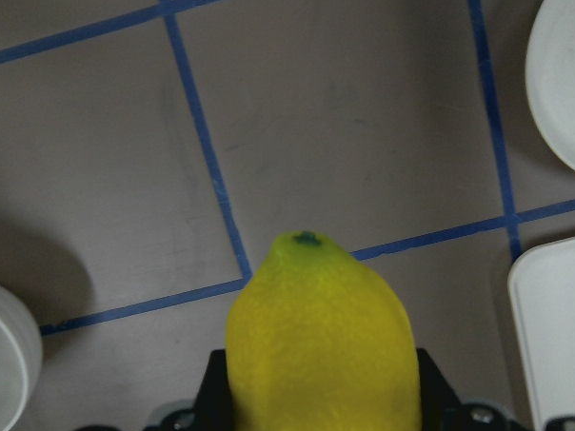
what depth is the spot at pixel x=470, y=372 at
[inches] Roughly is fine. Write numbers in words.
Seventeen inches.
what depth is the spot at pixel x=122, y=423 at
[inches] Roughly is fine. Write numbers in words.
Seventeen inches.
what depth is the spot at pixel x=543, y=50 at
[inches] Roughly is fine. Write numbers in words.
Fourteen inches.
what depth is the spot at pixel x=396, y=162 at
[inches] Roughly is fine. Write numbers in words.
Fifteen inches.
what depth is the spot at pixel x=399, y=106 at
[inches] Roughly is fine. Write numbers in words.
Fourteen inches.
